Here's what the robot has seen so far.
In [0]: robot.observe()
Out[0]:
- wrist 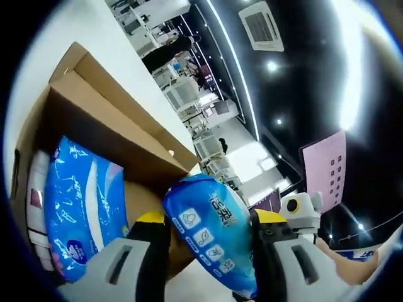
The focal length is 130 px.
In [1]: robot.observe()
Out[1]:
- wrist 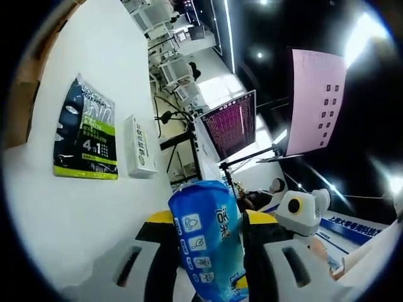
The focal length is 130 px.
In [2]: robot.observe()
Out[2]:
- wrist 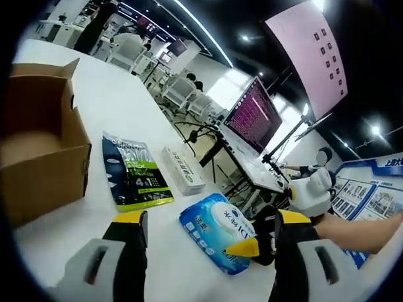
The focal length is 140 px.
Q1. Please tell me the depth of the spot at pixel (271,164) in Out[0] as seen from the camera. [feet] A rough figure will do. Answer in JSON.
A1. {"value_ft": 16}

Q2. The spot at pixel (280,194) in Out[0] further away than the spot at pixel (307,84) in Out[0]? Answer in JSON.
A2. {"value": false}

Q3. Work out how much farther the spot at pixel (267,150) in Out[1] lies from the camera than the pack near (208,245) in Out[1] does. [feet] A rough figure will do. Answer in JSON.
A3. {"value_ft": 4}

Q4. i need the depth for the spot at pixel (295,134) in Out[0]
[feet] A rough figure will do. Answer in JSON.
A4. {"value_ft": 10}

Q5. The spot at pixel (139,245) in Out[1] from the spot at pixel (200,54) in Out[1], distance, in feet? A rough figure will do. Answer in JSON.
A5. {"value_ft": 21}

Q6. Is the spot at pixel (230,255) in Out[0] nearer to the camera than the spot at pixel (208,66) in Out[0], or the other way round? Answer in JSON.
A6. {"value": "spot at pixel (230,255) in Out[0]"}

